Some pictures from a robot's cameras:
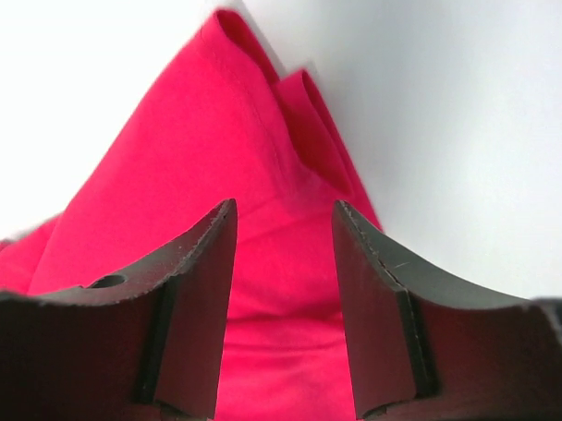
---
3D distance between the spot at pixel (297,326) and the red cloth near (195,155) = 122 mm
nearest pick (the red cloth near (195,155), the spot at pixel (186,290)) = the spot at pixel (186,290)
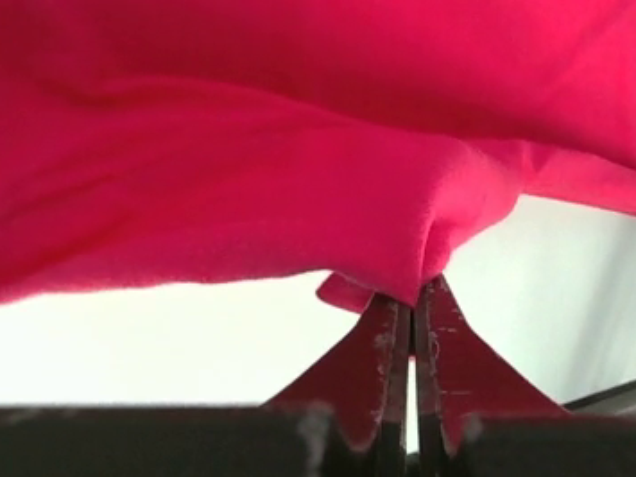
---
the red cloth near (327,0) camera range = 311 mm
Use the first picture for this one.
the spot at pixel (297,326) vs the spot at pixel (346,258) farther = the spot at pixel (297,326)
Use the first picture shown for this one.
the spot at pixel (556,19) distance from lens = 146 mm
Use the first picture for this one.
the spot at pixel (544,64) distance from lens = 151 mm
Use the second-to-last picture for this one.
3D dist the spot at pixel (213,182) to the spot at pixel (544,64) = 175 mm
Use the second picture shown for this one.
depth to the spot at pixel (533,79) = 402 mm
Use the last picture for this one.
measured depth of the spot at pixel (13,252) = 257 mm
